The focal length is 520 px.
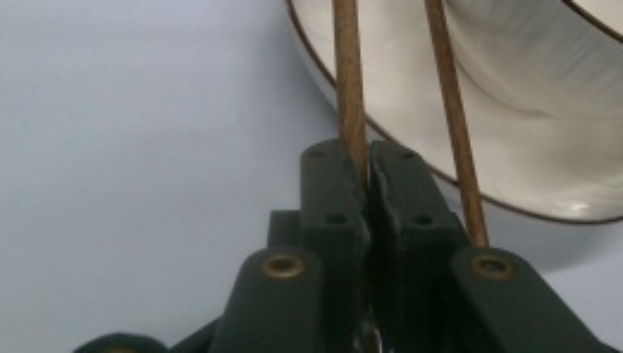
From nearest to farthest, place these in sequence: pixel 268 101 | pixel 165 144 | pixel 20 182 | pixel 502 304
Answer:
pixel 502 304 < pixel 20 182 < pixel 165 144 < pixel 268 101

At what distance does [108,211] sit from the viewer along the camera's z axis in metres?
0.151

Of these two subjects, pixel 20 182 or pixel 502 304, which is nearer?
pixel 502 304

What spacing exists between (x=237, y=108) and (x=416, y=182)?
0.108m

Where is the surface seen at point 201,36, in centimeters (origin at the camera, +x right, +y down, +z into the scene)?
(-4.2, -5.4, 19.7)

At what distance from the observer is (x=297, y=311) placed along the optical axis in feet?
0.205

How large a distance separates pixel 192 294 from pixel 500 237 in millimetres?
115

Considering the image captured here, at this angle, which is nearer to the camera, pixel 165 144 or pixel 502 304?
pixel 502 304

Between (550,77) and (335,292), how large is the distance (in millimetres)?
133

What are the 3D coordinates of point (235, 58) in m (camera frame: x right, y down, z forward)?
(-0.029, -0.045, 0.197)

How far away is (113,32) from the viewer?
0.184 meters

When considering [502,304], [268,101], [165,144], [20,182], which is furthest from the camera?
[268,101]

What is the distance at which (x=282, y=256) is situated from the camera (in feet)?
0.242

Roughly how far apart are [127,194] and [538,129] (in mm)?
167

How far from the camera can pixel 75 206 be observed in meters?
0.149

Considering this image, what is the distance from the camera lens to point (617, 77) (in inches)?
6.44

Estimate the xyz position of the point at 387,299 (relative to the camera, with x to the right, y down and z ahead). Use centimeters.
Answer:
(1.2, 1.9, 8.2)

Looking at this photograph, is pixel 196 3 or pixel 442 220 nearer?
pixel 442 220

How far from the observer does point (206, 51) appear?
0.194m

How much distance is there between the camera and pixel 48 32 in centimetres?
17.5

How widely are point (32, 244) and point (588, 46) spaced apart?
17.2cm

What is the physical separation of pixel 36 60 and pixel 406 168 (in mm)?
135

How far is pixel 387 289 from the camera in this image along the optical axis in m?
0.082
